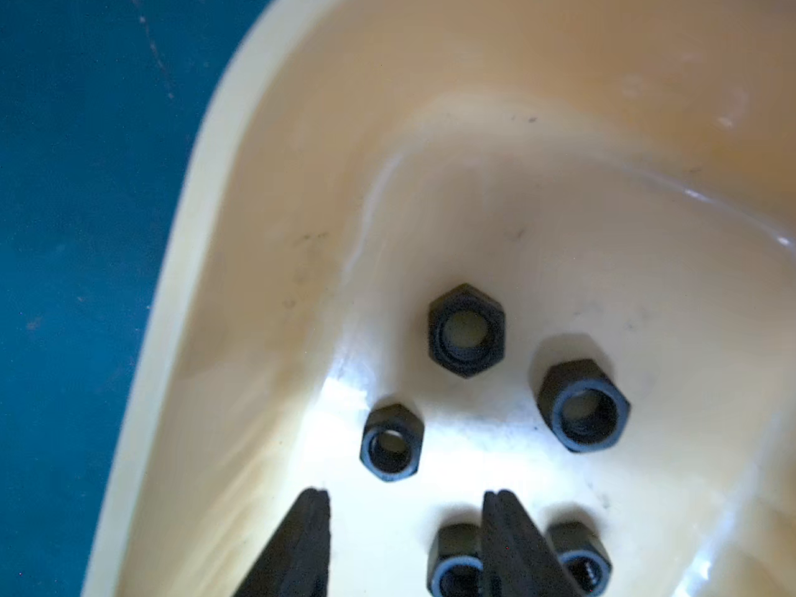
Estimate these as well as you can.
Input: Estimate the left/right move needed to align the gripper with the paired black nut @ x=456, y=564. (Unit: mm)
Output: Right: 20 mm
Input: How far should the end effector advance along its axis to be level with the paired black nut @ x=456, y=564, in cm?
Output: 1.5 cm
